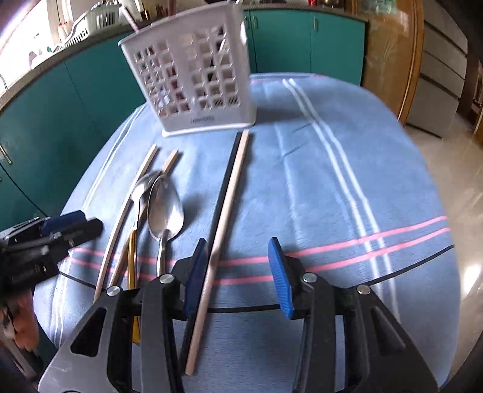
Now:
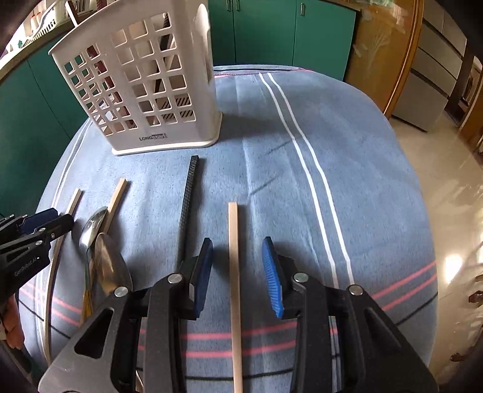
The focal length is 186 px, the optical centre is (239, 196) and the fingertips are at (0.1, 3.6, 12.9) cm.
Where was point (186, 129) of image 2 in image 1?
[231, 112]
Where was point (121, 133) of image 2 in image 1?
[175, 116]
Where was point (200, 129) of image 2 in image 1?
[243, 112]
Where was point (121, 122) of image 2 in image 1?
[177, 105]
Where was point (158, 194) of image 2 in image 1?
[207, 158]
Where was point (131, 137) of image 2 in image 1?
[184, 119]
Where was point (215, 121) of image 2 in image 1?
[252, 109]
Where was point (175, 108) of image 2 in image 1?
[224, 95]
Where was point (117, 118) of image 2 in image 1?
[174, 101]
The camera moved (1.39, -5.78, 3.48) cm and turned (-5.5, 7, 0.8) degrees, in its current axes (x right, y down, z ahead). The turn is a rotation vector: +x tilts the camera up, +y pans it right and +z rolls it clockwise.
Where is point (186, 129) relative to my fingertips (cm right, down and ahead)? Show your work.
Same point in image 1: (231, 112)
Lens distortion: too large to triangulate
Depth ≈ 16.2 cm
Right of the camera ≈ -5.0 cm
Down from the camera ≈ -6.3 cm
Offset = (right, down, depth) − fingertips = (-5.0, -6.3, 16.2) − (0.1, 3.6, 12.9) = (-5.1, -9.9, 3.3) cm
Is that point where the fingertips would close? no
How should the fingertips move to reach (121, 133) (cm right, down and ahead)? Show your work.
Same point in image 1: (175, 116)
Lens distortion: significant, but it mostly cancels in the depth
Corrected for the turn = (175, 116) rotated by (5.5, -7, -0.8) degrees = (143, 90)
Shift in y = 90 − 133 = -43 px
Pixels from centre = 90 − 196 = -106 px
Depth = (focal length × move down − pixels from centre × move ahead) / shift = (186 × (-5.78) − (-106) × 3.48) / (-43) = (-1075.08 − (-368.88)) / (-43) = -706.2 / (-43) = 16.4 cm
Right of the camera ≈ -12.7 cm
Down from the camera ≈ -6.8 cm
Offset = (right, down, depth) − fingertips = (-12.7, -6.8, 16.4) − (0.1, 3.6, 12.9) = (-12.8, -10.4, 3.5) cm
Is that point where the fingertips would close? no
